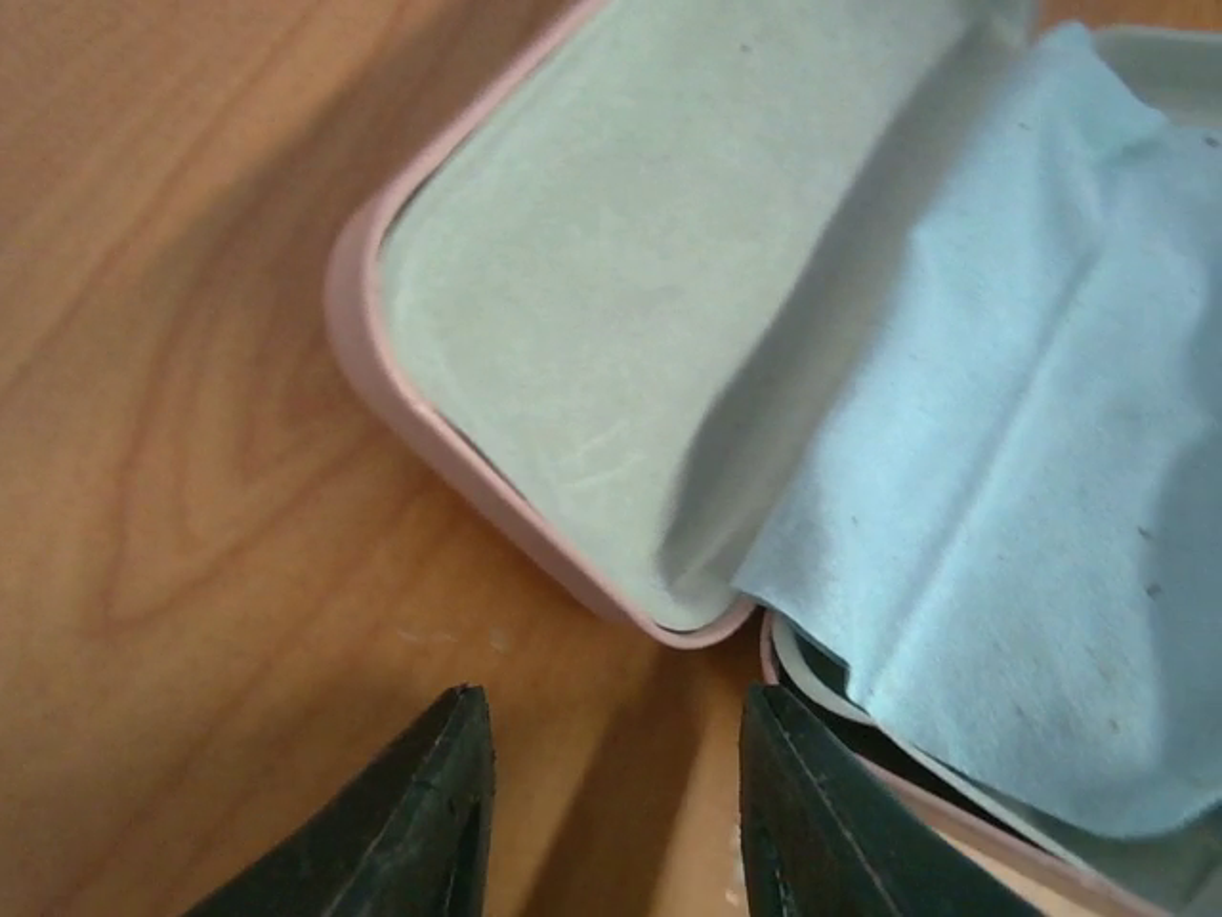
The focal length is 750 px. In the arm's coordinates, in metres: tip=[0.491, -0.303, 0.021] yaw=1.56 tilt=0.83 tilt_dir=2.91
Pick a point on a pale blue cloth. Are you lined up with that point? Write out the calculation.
Pale blue cloth: pixel (995, 530)
Where the gripper would land if lowered straight down: (602, 735)
Error right in the image ~ 0.055 m
Error up in the image ~ 0.028 m
Image right, in the arm's axes = (cos(yaw), sin(yaw)) = (cos(1.56), sin(1.56)) = (0.011, 1.000)
Image up, in the arm's axes = (-sin(yaw), cos(yaw)) = (-1.000, 0.011)
Move = error right * image right + error up * image up = 0.055 * (0.011, 1.000) + 0.028 * (-1.000, 0.011) = (-0.027, 0.055) m
Goal = tip + move = (0.491, -0.303) + (-0.027, 0.055) = (0.464, -0.248) m
Distance to move = sqrt((-0.027)**2 + 0.055**2) = 0.061 m
Lined up (within 0.02 m)? 0.061 >= 0.02, so no
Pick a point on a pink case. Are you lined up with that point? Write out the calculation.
Pink case: pixel (489, 486)
Where the gripper would land if lowered straight down: (602, 735)
Error right in the image ~ -0.017 m
Error up in the image ~ 0.031 m
Image right, in the arm's axes = (cos(yaw), sin(yaw)) = (cos(1.56), sin(1.56)) = (0.011, 1.000)
Image up, in the arm's axes = (-sin(yaw), cos(yaw)) = (-1.000, 0.011)
Move = error right * image right + error up * image up = -0.017 * (0.011, 1.000) + 0.031 * (-1.000, 0.011) = (-0.031, -0.017) m
Goal = tip + move = (0.491, -0.303) + (-0.031, -0.017) = (0.460, -0.320) m
Distance to move = sqrt((-0.031)**2 + (-0.017)**2) = 0.035 m
Lined up (within 0.02 m)? 0.035 >= 0.02, so no
